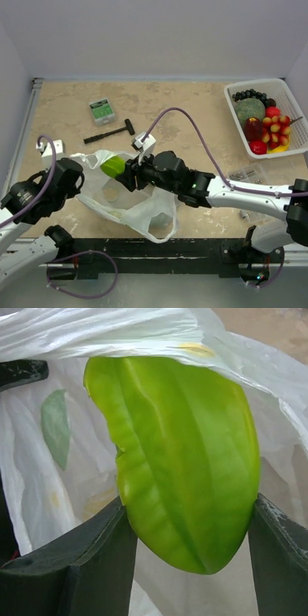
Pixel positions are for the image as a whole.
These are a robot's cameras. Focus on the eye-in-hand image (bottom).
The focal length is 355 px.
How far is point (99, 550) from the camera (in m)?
0.083
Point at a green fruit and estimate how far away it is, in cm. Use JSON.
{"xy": [186, 456], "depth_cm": 11.3}
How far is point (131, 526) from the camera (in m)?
0.117
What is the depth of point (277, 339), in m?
0.402
